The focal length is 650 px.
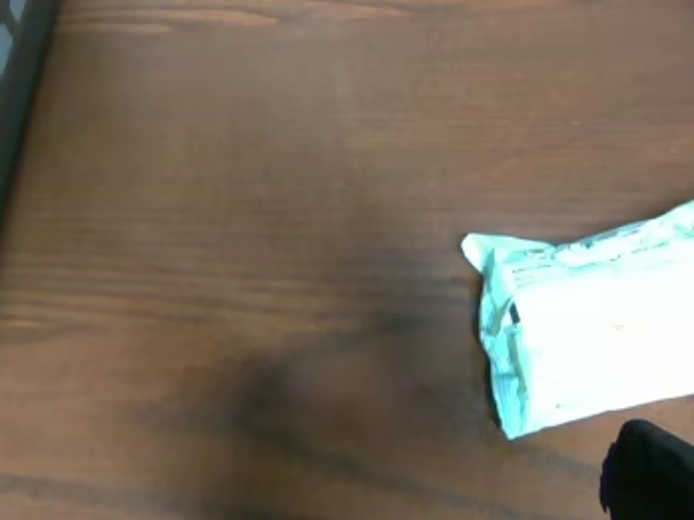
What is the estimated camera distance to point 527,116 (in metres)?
0.321

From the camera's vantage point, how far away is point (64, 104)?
337mm

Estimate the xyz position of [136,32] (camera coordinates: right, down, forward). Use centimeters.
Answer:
(-12.2, -13.2, 36.0)

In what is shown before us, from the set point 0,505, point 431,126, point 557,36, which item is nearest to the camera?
point 0,505

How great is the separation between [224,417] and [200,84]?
17.9 centimetres

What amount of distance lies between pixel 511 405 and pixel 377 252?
0.085 meters

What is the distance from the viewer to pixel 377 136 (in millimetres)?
319

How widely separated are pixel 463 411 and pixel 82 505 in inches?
5.98

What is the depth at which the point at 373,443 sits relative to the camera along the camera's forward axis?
255mm

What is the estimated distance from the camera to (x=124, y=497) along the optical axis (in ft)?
0.814

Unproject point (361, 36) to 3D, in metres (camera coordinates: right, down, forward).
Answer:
(0.007, -0.122, 0.350)

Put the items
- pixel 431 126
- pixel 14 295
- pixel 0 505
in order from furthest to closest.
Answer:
pixel 431 126, pixel 14 295, pixel 0 505

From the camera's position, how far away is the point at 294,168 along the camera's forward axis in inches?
12.30

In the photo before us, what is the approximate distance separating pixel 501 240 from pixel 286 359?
0.104m

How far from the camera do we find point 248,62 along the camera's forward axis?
1.133 feet

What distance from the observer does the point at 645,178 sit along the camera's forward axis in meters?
0.303

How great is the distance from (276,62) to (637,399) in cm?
23.4

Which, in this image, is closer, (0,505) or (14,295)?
(0,505)

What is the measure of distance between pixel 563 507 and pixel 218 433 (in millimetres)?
131

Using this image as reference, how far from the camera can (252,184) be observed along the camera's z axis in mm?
310

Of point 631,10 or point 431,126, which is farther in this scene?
point 631,10

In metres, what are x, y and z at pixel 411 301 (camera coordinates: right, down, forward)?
(0.027, 0.017, 0.280)

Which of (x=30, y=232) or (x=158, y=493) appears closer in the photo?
(x=158, y=493)
